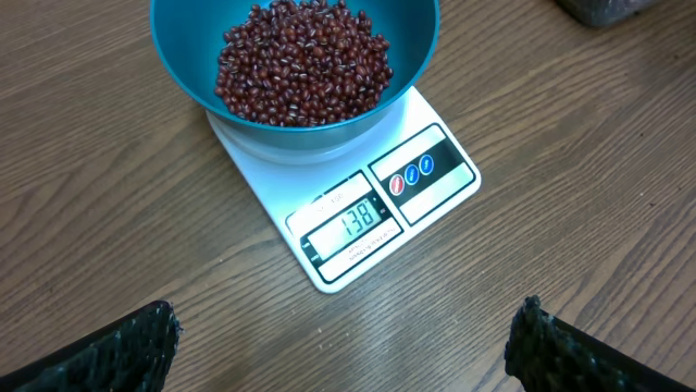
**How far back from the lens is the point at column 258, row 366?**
0.238 m

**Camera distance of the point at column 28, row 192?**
0.265 m

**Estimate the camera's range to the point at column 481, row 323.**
0.255 m

